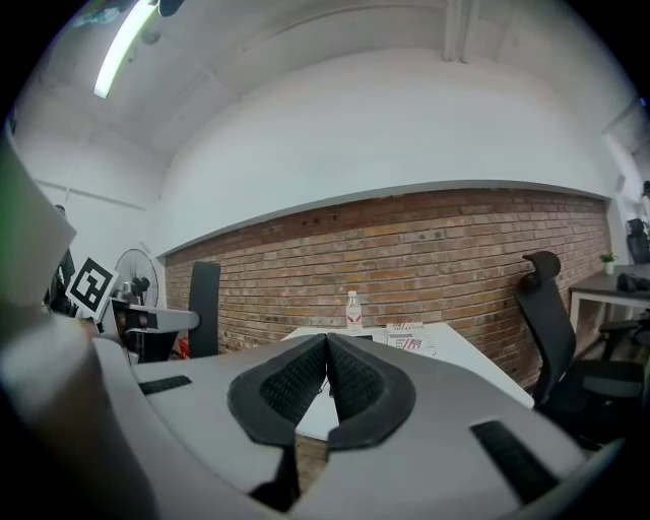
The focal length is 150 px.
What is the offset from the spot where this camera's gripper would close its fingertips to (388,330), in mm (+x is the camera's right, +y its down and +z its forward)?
(281, 266, 509)

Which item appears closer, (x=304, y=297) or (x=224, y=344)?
(x=304, y=297)

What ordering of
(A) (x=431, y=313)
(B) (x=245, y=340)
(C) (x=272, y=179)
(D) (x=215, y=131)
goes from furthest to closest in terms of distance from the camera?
(D) (x=215, y=131) > (B) (x=245, y=340) > (C) (x=272, y=179) > (A) (x=431, y=313)

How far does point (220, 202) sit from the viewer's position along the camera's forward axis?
0.97m

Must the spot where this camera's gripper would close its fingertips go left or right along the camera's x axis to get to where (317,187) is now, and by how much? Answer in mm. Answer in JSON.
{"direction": "left", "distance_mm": 39}

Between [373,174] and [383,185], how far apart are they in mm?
78

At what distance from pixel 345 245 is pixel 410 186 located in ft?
1.46

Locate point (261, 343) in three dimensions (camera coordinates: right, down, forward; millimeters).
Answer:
(-458, 604, 958)

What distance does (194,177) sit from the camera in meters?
1.13

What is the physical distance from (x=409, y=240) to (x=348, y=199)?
37.9 centimetres

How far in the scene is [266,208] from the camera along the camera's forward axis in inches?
33.06

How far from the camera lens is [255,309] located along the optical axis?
3.253ft

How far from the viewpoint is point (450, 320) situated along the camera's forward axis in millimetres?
628

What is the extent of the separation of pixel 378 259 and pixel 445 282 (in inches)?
14.53

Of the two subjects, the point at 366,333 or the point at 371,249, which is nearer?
the point at 366,333

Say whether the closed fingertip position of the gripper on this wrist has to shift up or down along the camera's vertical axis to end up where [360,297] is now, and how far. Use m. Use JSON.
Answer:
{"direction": "down", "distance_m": 0.151}

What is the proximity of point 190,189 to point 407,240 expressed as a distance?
188.8cm

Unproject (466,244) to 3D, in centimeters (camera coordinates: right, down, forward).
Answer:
(72.8, -7.4, 63.3)

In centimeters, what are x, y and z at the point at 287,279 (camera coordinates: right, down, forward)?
(-23.7, 13.2, 92.7)

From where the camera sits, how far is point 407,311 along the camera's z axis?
704mm

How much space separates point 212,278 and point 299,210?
0.71 m

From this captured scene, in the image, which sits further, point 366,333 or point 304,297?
point 304,297

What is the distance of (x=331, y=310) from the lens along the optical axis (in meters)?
0.83

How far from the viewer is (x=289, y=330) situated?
896 millimetres

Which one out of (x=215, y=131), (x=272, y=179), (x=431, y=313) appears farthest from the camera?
(x=215, y=131)

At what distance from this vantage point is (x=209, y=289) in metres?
0.21

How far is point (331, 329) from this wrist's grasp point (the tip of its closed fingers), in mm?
774
